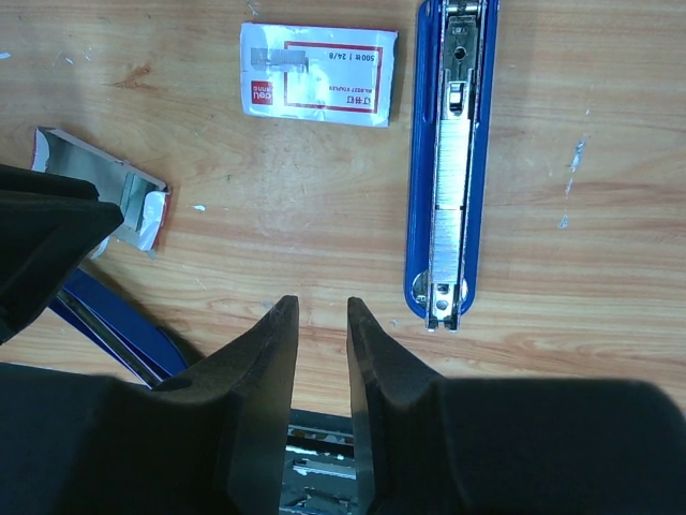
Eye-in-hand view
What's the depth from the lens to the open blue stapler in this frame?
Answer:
17.2 centimeters, roughly.
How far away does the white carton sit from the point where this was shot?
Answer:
Its depth is about 18.2 centimeters.
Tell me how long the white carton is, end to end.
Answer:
Roughly 6.8 centimeters.
